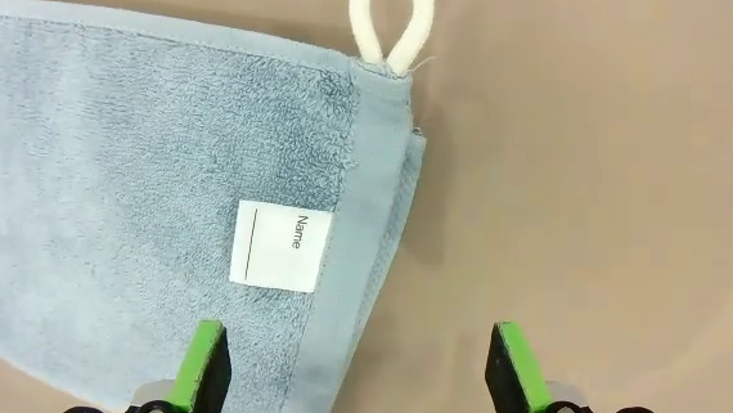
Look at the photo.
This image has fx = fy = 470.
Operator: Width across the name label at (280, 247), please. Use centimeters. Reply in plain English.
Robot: The real-world width of the name label at (280, 247) is close to 3.3 cm.
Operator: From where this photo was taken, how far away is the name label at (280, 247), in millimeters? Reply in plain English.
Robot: The name label at (280, 247) appears at a camera distance of 167 mm.
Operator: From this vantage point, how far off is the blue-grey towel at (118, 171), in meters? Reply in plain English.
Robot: The z-distance from the camera to the blue-grey towel at (118, 171) is 0.157 m.
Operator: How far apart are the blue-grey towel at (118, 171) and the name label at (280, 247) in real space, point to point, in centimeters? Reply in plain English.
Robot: The blue-grey towel at (118, 171) and the name label at (280, 247) are 6.8 cm apart.
